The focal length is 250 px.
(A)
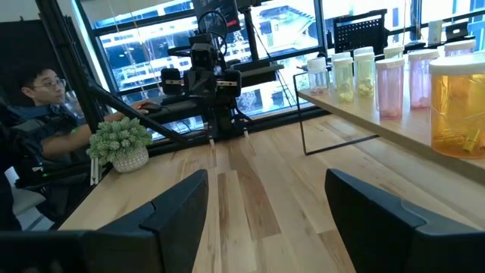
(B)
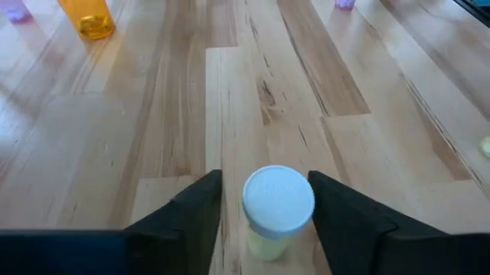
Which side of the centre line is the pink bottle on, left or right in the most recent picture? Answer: left
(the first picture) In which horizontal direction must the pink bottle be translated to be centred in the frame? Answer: left
